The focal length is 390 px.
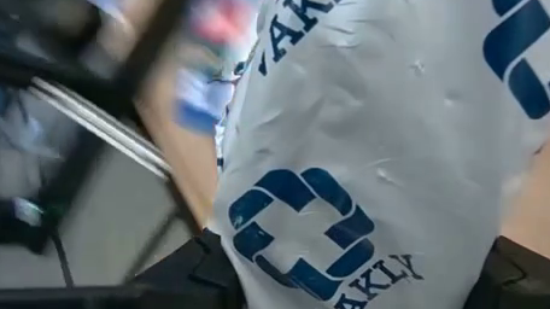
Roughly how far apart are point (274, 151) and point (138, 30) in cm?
46.9

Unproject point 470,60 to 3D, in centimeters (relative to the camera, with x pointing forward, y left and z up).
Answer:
(5.8, -3.0, 1.4)

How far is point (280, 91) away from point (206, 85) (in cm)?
32.7

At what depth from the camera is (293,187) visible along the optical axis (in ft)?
0.223

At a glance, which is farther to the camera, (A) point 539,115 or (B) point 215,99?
(B) point 215,99

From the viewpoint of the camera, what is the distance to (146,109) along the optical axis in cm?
47.7

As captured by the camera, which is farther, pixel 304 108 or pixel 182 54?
pixel 182 54

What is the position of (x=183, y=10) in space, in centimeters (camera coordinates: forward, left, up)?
(45.1, 10.3, 16.4)

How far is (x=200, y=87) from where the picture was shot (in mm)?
390

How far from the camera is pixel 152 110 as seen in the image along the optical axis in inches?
18.46

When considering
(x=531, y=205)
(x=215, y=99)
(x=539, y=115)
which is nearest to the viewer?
(x=539, y=115)

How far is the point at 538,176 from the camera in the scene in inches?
8.20

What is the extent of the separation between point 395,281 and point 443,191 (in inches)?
0.72

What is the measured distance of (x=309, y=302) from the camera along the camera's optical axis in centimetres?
7.1

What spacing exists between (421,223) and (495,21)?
34 millimetres

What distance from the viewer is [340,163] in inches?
2.59

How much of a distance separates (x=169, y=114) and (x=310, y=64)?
403 mm

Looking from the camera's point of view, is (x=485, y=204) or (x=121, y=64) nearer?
(x=485, y=204)

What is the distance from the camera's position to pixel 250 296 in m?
0.073

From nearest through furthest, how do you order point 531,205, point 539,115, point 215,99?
point 539,115, point 531,205, point 215,99

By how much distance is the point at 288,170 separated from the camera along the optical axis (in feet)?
0.224

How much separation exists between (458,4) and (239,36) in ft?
1.075

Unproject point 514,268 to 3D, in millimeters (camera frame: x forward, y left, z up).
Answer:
(61, -39, -19)
